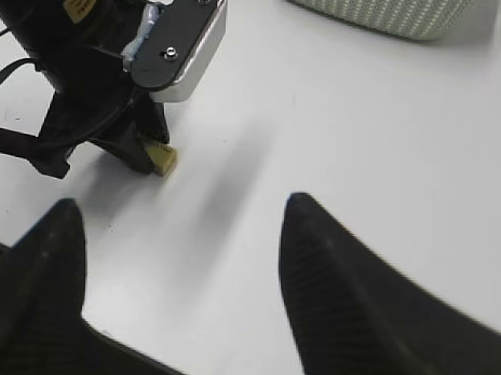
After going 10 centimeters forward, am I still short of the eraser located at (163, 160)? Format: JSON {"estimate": true}
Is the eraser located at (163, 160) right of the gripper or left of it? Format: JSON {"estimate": "left"}
